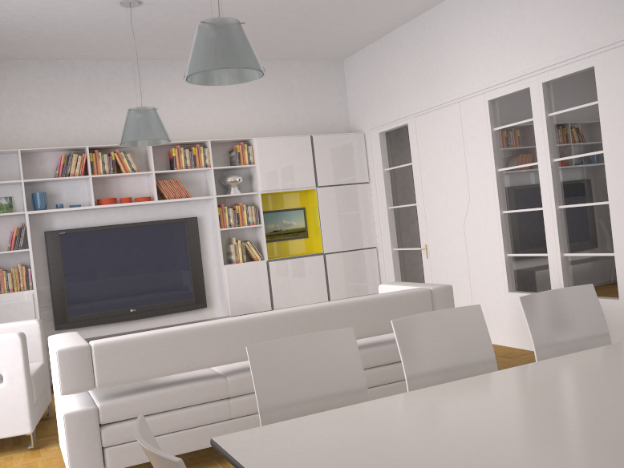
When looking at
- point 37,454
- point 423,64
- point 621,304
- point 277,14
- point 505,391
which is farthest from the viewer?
point 423,64

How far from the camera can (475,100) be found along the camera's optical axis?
22.5 feet

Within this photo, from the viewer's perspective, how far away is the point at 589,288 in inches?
139

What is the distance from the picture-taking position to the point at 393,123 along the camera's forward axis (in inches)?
328

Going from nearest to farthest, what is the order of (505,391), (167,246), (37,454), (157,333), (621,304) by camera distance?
(505,391) < (157,333) < (37,454) < (621,304) < (167,246)

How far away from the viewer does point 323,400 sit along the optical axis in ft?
9.50

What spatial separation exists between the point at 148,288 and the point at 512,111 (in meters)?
4.42

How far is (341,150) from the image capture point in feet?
29.2

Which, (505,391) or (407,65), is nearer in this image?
(505,391)

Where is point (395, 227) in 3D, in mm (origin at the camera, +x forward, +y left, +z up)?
(8737, -1026, 74)

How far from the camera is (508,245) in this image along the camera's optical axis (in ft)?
22.0

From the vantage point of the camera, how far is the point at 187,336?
13.9 ft

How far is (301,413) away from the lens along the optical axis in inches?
112

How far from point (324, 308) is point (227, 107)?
4.75 metres

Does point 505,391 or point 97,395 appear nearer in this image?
point 505,391

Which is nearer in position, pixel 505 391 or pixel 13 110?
pixel 505 391

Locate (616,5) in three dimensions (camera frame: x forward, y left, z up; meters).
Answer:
(5.17, -2.27, 1.70)

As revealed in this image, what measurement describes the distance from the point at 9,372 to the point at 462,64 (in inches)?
192

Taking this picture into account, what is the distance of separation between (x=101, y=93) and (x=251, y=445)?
22.1 feet

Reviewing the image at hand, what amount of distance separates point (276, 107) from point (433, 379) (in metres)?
6.39

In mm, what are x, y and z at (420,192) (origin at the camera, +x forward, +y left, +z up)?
(7948, -1224, 465)

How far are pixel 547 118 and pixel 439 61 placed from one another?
1730mm

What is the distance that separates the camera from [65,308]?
7.81m
